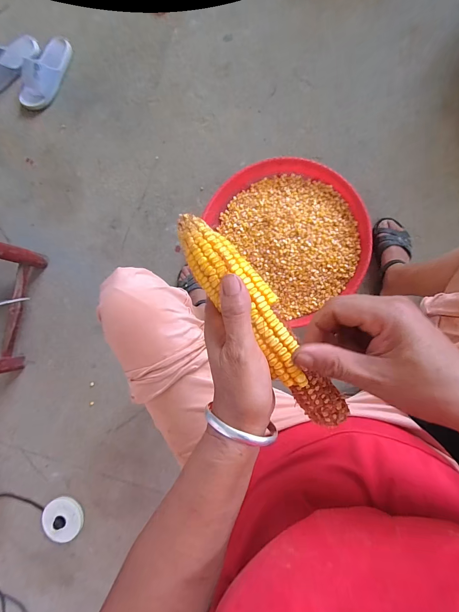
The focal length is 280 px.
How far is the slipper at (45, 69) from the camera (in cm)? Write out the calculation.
Edge pixels: (59, 37), (29, 110)
Actual size parallel to the image plane ~ 26.2 cm
Apparent size = sqrt((59 - 29)**2 + (110 - 37)**2) = 79 px
Depth = focal length * actual size / apparent size = 280 * 26.2 / 79 = 92.9 cm
